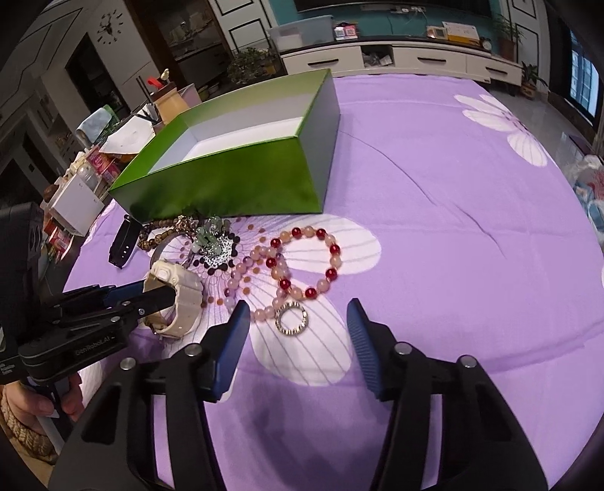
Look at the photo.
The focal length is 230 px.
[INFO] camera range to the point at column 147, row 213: 253 millimetres
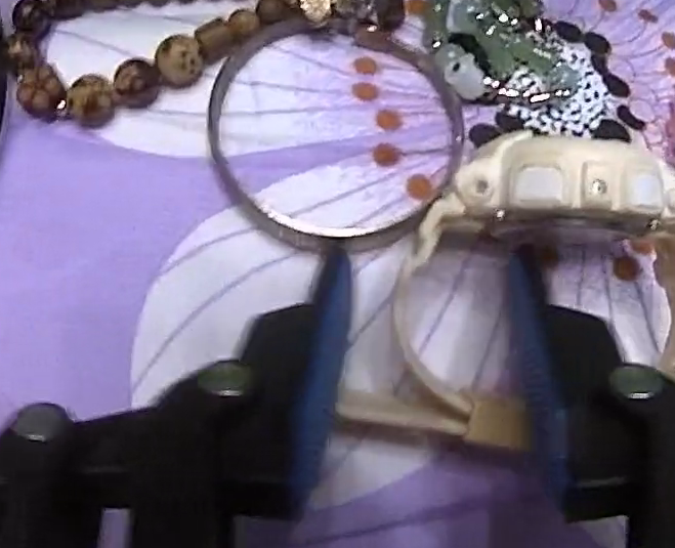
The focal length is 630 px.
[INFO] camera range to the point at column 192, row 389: 87 millimetres
